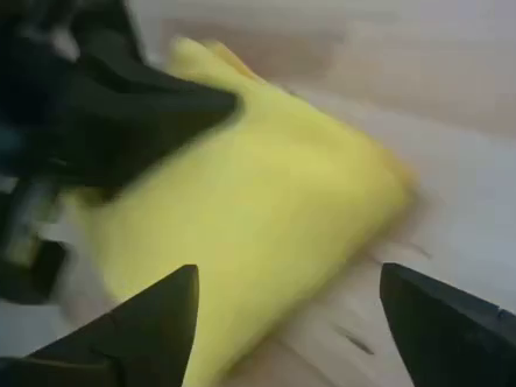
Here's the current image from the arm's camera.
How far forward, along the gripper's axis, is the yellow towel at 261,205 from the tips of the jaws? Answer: About 4.1 cm.
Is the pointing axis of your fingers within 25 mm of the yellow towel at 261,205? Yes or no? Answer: Yes.
